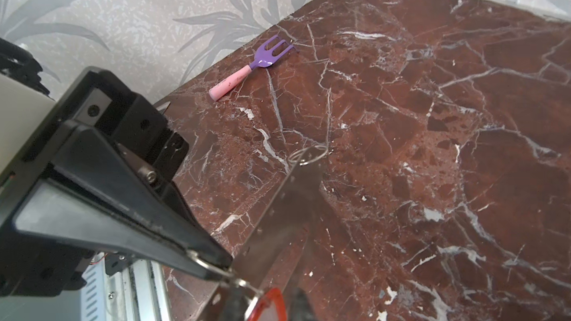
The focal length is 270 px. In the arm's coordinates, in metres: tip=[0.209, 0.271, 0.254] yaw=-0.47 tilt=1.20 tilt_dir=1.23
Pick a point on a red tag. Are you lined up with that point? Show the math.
Red tag: at (264, 318)
Going straight down, the gripper lands at: (278, 313)
Error right in the image ≈ -0.006 m
Error up in the image ≈ -0.002 m
Image right, in the arm's axes = (cos(yaw), sin(yaw)) = (cos(-0.47), sin(-0.47)) = (0.892, -0.453)
Image up, in the arm's axes = (-sin(yaw), cos(yaw)) = (0.453, 0.892)
Move = error right × image right + error up × image up = -0.006 × (0.892, -0.453) + (-0.002) × (0.453, 0.892) = (-0.006, 0.001) m
New position = tip + move = (0.209, 0.271) + (-0.006, 0.001) = (0.203, 0.272) m
Length of the move = √((-0.006)² + 0.001²) = 0.006 m
Lined up (within 0.02 m)? 0.006 < 0.02, so yes
